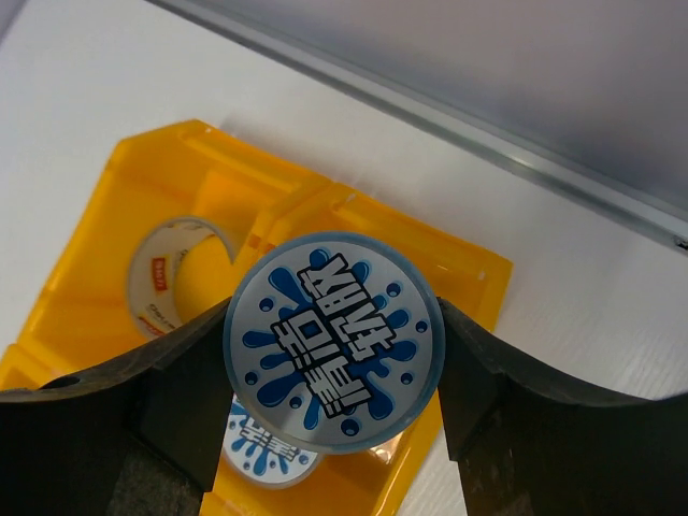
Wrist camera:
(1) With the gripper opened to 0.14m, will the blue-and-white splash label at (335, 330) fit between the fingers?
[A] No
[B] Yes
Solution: B
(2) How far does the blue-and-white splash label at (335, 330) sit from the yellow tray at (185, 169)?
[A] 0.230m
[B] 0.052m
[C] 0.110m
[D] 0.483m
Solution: A
